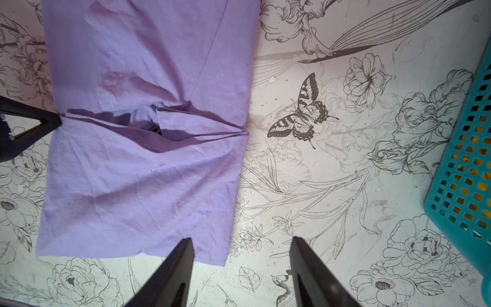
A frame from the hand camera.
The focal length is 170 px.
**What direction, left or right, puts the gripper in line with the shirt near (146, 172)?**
left

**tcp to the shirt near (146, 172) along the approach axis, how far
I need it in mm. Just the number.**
122

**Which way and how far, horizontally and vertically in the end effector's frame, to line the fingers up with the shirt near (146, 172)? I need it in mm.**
124 to the left, 35 down

